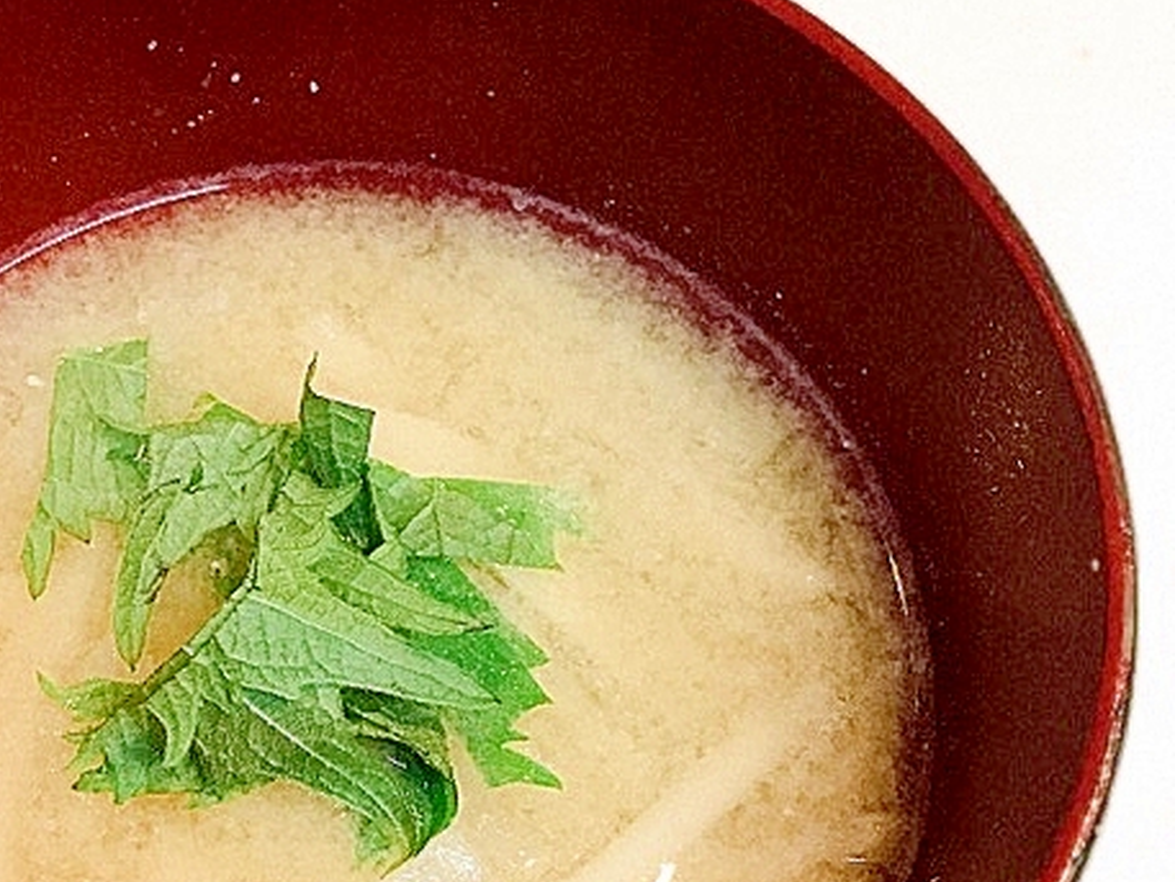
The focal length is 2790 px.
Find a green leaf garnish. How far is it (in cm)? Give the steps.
Location: (294, 608)
Endpoints: (52, 453), (556, 777)
Size in pixels = √((556 - 52)² + (777 - 453)²) = 599 px
Actual size ≈ 4.3 cm
Distance from the camera = focal length × actual size / size in pixels = 2790 × 4.3 / 599 = 20.0 cm
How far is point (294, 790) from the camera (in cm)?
20.4
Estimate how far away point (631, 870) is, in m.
0.201
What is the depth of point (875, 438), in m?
0.215
